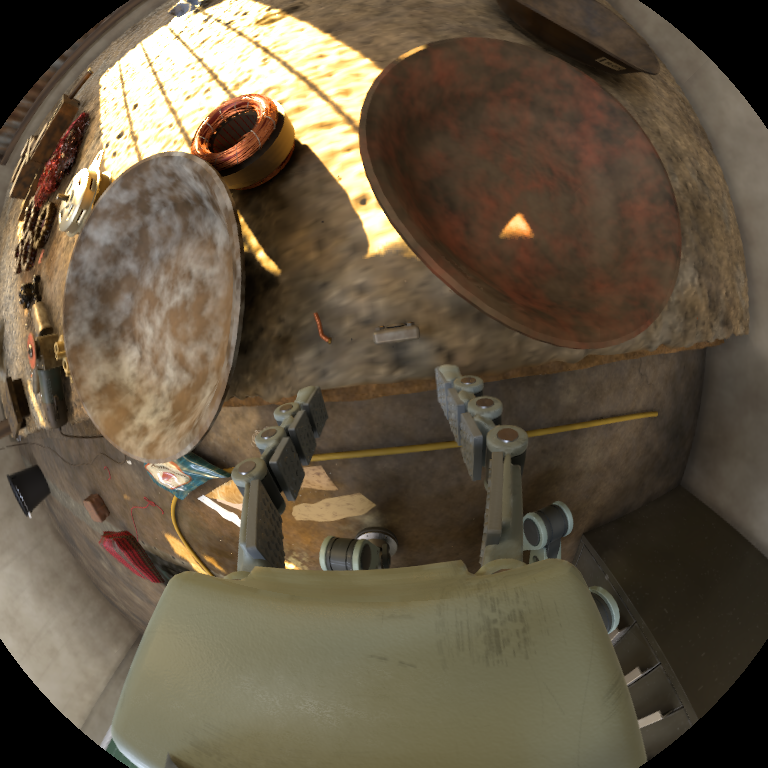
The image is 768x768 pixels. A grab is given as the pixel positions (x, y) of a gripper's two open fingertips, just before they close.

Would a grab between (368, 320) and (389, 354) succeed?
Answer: Yes

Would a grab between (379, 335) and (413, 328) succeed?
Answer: No

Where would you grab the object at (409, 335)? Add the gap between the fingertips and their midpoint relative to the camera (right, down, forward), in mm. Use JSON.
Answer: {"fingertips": [[393, 313], [398, 350]], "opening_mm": 37, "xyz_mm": [12, -50, 268]}

